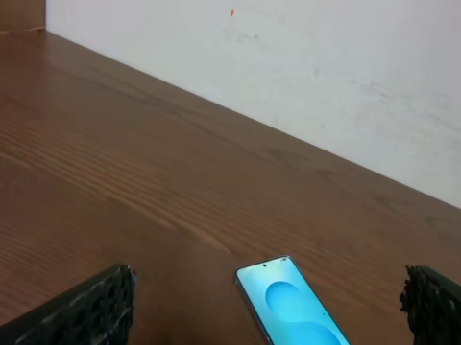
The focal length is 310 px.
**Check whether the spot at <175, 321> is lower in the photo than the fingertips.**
yes

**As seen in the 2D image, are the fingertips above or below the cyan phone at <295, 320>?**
above

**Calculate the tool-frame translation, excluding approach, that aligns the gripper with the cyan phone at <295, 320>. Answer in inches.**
right by 0.9 in and down by 6.4 in

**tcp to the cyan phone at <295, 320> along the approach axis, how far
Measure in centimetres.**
~11.6 cm

